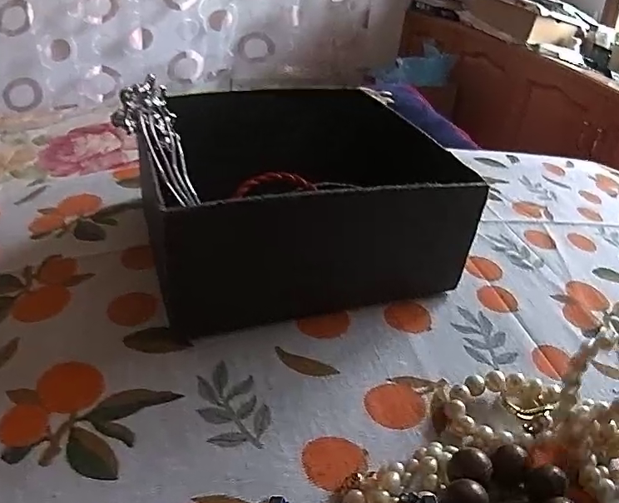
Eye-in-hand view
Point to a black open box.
(320,251)
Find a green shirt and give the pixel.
Green shirt not visible
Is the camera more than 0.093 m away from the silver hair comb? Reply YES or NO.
YES
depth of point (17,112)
Roughly 1.764 m
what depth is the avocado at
Not found
